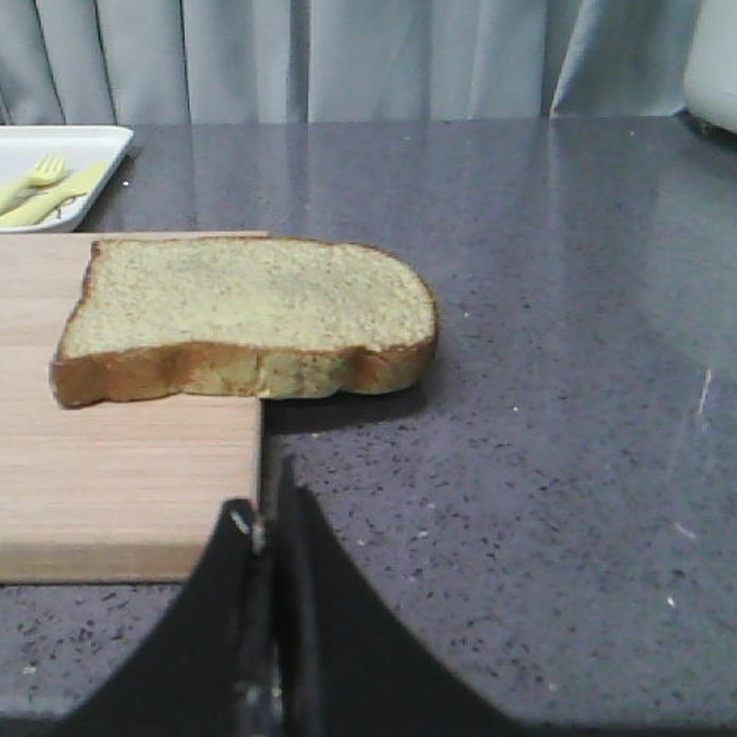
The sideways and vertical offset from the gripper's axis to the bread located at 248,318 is 1 cm left and 2 cm down.
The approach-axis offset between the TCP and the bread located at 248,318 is 17 cm.
